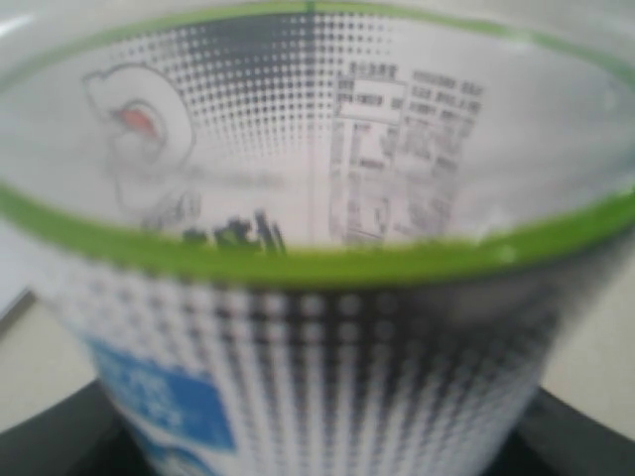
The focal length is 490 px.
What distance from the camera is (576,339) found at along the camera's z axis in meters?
0.188

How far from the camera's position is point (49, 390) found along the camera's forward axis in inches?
7.37

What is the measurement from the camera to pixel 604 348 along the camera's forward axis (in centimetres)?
18.3

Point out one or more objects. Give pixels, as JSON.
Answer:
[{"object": "label", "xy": [177, 399]}]

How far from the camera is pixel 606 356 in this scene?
180mm

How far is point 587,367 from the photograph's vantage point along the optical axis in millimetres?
177

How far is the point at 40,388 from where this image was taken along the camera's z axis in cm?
18.8

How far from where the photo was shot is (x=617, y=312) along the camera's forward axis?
19.5cm

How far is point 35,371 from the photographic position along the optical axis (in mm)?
195
